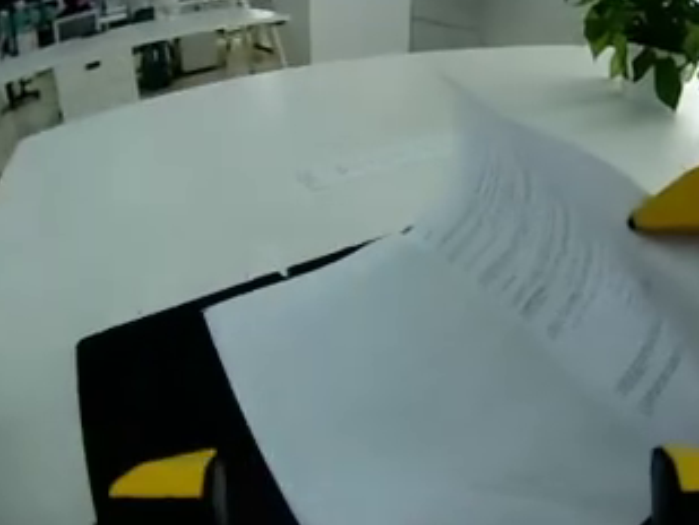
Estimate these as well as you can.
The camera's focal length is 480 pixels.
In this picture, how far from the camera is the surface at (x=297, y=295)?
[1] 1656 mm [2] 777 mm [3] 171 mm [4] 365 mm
4
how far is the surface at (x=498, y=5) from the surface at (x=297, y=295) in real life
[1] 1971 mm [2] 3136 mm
2
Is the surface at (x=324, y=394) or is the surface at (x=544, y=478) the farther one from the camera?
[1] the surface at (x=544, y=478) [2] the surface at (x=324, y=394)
2
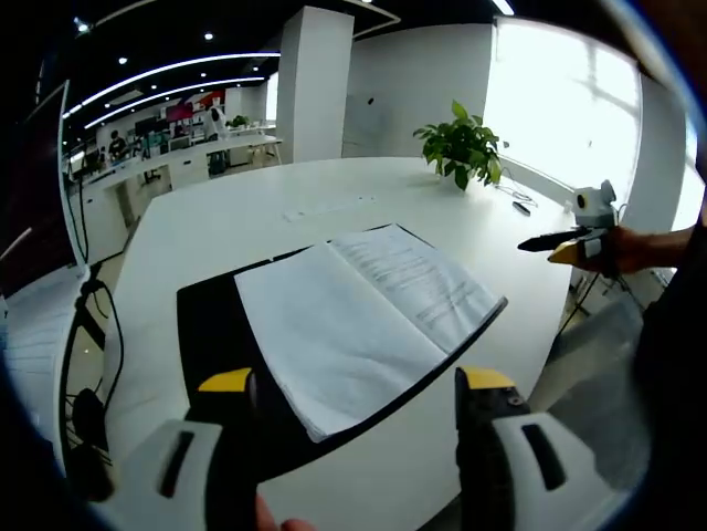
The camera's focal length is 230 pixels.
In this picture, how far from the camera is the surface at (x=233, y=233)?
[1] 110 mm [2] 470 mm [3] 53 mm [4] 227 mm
2
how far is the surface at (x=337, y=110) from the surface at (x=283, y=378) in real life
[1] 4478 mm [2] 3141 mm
2
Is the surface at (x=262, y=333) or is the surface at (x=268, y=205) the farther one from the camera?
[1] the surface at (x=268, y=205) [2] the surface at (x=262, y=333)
1
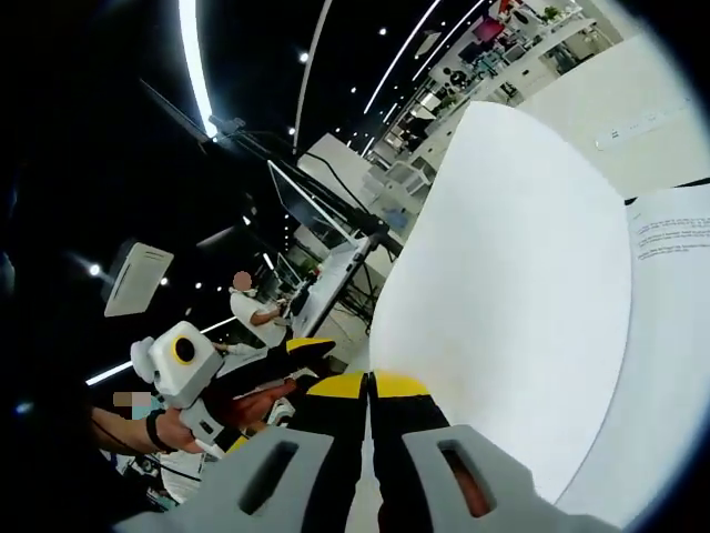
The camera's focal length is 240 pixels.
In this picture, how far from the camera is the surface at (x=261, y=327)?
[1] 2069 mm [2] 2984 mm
1
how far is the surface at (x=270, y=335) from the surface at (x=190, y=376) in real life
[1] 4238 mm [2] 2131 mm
2
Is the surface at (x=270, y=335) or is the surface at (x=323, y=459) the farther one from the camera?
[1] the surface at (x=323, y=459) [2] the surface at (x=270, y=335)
2
